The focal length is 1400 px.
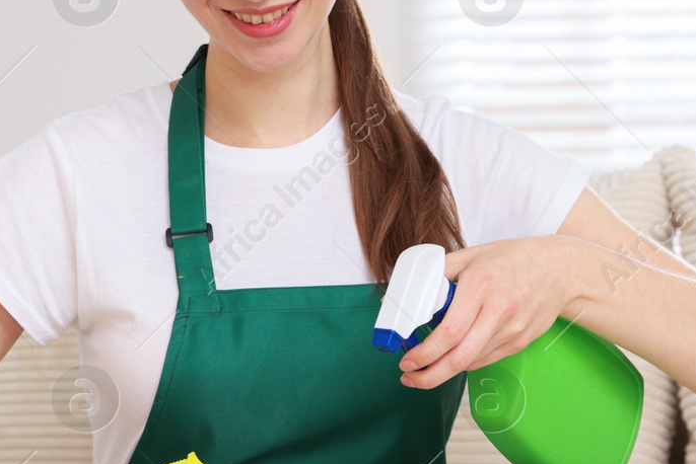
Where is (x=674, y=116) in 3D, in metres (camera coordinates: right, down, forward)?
(0.70, -0.25, 3.04)

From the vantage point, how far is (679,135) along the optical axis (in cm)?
305

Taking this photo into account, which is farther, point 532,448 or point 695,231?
point 695,231

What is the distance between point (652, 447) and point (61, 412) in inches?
23.1

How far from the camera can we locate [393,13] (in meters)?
3.16

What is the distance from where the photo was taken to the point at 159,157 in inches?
49.7

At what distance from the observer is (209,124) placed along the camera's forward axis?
1.32m

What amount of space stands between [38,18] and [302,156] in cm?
216

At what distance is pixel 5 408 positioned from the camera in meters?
1.41

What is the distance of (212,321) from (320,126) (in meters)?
0.25

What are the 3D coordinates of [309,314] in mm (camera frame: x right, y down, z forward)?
(-33, 70, 1198)

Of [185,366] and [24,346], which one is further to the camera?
[24,346]

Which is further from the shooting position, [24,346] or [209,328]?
[24,346]

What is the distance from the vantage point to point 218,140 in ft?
4.28

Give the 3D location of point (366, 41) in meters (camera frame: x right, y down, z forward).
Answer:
(0.02, -0.18, 1.35)

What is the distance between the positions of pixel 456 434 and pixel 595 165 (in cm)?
176

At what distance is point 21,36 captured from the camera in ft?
10.8

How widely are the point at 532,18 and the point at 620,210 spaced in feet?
5.70

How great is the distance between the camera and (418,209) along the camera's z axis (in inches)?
48.4

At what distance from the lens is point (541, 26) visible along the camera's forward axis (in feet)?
10.2

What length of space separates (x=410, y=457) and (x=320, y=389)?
0.37ft
